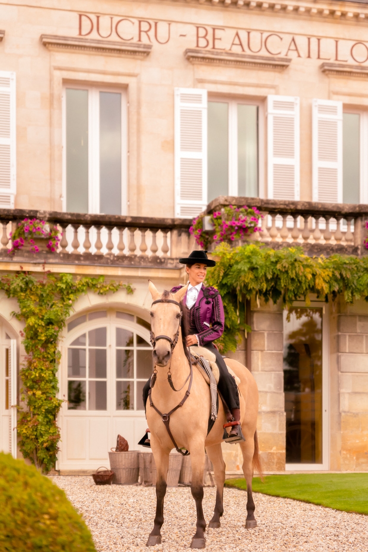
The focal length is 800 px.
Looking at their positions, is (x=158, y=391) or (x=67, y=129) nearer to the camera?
(x=158, y=391)

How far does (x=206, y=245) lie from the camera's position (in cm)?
1252

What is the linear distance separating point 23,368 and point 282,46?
7.45m

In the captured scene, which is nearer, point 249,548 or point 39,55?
point 249,548

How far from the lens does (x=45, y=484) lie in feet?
11.6

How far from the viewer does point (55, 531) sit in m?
3.39

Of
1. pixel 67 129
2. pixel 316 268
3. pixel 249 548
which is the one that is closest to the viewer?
pixel 249 548

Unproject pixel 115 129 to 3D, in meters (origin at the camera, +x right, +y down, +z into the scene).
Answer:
(-1.21, -2.60, 14.20)

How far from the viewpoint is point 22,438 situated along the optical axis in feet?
39.7

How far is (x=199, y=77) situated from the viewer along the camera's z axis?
1420 centimetres

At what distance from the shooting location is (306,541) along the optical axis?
6266mm

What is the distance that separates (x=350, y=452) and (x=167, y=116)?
21.1 ft

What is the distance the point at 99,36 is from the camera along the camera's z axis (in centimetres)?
1379

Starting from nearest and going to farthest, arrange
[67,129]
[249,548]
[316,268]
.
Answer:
[249,548]
[316,268]
[67,129]

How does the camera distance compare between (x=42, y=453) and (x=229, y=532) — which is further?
(x=42, y=453)

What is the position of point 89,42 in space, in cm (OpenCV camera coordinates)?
(-161, -398, 1362)

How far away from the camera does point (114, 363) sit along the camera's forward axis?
13.0 meters

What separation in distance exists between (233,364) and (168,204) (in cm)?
672

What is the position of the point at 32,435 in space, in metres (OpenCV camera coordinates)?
(-2.28, 2.40, 12.03)

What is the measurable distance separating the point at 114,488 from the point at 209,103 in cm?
741

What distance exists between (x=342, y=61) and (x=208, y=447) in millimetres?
9886

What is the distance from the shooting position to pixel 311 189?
1463cm

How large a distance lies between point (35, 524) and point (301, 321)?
10.2m
